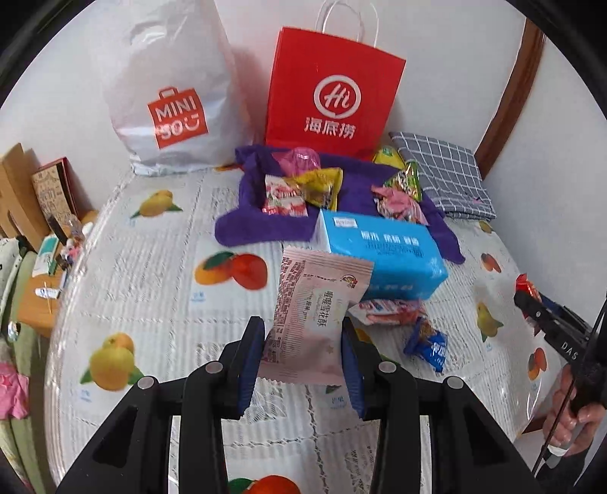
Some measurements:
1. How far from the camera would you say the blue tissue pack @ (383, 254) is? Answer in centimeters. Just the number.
23.1
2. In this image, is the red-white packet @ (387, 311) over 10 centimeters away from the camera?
yes
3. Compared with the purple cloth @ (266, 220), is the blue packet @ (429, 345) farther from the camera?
no
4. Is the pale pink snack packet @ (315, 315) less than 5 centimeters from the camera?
no
